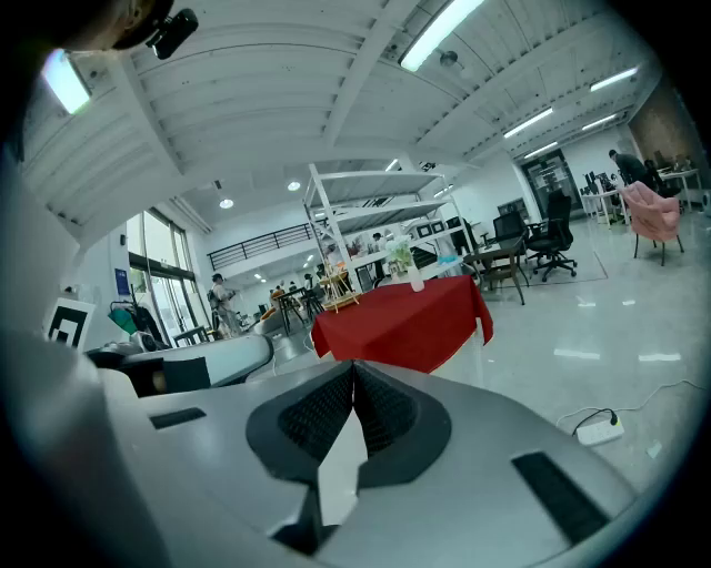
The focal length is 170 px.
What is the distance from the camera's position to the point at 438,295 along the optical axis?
0.616 metres

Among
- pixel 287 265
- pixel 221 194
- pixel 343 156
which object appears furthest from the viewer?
pixel 287 265

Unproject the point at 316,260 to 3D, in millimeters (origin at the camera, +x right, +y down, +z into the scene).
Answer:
(-1691, -870, 6945)

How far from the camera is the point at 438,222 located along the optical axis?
2166 mm

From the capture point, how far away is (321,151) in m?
1.957

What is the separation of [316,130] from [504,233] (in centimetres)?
320.1

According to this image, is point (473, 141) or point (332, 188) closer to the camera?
point (332, 188)

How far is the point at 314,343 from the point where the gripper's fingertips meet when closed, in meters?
1.135

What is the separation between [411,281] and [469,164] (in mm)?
5135

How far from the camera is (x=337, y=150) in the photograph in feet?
6.705

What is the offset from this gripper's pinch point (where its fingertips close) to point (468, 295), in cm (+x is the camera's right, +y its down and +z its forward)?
(51.3, 1.5, 56.6)

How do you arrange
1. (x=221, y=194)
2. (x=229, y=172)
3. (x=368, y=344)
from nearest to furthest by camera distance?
1. (x=368, y=344)
2. (x=229, y=172)
3. (x=221, y=194)

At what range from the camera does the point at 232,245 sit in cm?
566.8

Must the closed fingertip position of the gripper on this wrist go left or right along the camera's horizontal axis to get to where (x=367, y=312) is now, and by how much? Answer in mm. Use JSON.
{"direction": "right", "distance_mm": 59}

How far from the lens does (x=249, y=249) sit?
6017mm

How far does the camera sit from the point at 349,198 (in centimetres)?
203.2

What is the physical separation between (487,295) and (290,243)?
6.583 metres

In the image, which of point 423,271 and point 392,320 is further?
point 423,271

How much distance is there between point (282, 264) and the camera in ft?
21.397

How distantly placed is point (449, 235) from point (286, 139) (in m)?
2.892

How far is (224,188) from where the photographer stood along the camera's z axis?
4020 millimetres

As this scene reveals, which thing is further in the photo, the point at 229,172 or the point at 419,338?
the point at 229,172

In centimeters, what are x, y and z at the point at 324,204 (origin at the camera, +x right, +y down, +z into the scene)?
(-26.6, -65.3, 135.2)

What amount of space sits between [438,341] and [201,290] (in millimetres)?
7106

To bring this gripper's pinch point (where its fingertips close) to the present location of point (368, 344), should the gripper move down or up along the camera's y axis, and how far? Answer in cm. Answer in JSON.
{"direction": "down", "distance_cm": 13.0}

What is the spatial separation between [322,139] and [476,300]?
2.645 m

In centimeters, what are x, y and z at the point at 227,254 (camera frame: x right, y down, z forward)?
(-515.1, -104.4, 570.2)
